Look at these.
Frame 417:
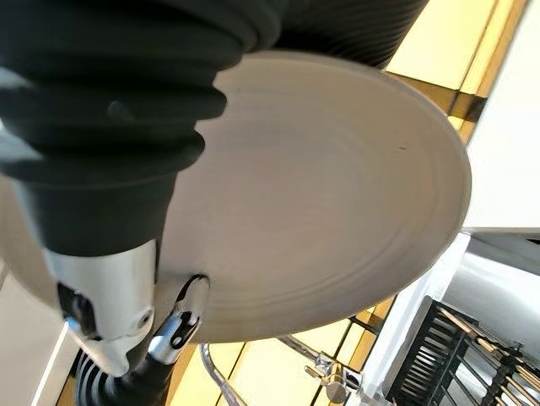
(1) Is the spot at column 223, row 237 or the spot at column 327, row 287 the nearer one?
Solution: spot at column 223, row 237
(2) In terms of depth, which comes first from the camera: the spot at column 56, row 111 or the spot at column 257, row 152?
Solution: spot at column 56, row 111
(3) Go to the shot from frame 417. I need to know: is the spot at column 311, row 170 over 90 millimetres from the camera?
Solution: Yes.
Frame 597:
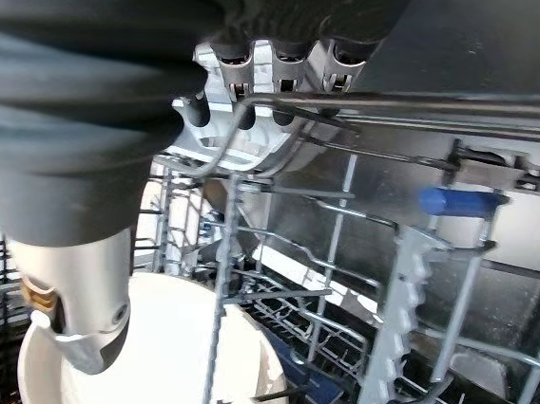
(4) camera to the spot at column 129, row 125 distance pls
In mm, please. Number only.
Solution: 60
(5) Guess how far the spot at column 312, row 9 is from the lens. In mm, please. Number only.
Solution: 75
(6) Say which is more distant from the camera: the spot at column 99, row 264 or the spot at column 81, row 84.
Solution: spot at column 99, row 264
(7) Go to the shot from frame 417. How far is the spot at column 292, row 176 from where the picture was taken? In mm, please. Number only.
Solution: 162
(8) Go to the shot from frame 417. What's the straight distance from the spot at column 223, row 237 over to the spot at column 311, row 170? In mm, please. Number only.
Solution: 75
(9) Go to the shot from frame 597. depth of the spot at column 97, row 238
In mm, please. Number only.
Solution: 75
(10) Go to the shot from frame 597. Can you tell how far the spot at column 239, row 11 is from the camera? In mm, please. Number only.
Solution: 67
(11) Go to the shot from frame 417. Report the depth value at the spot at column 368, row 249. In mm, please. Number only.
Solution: 182
